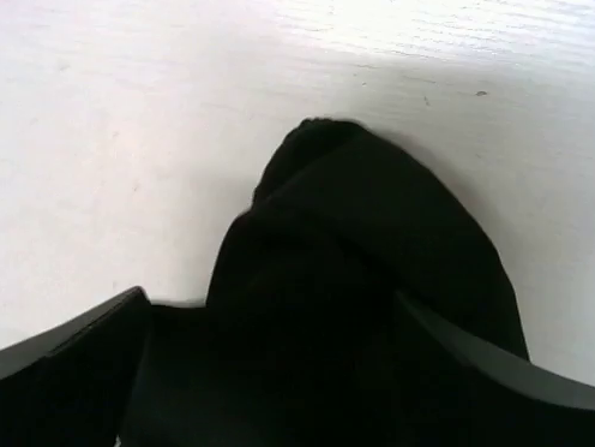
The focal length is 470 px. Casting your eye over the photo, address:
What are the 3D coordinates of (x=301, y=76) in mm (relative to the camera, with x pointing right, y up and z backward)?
(2, 56, -182)

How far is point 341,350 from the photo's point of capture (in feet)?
0.462

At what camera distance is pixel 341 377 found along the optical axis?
138 millimetres

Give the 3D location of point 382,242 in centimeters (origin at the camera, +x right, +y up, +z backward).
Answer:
(2.7, -0.6, -14.9)

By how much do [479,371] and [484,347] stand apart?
1.5cm

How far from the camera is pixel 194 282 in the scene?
0.771 ft

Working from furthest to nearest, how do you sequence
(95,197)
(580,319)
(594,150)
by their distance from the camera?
(95,197), (580,319), (594,150)

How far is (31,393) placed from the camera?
0.258ft

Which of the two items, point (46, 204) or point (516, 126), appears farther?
point (46, 204)

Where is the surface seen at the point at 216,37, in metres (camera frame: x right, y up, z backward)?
(-0.032, 0.073, -0.187)

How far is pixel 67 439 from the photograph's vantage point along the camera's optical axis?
0.299 ft

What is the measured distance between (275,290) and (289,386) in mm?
29

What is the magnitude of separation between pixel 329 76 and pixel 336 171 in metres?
0.040

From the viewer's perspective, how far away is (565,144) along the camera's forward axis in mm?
164

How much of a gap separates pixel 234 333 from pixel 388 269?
52mm

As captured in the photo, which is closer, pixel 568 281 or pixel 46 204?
pixel 568 281

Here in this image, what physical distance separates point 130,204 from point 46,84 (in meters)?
0.067

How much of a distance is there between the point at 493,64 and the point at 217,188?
0.393 ft

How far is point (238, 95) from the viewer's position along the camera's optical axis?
193 mm

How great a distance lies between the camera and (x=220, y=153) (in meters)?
0.205

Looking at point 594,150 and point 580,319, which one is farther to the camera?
point 580,319

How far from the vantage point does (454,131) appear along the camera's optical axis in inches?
6.83

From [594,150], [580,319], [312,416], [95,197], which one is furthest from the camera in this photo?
[95,197]
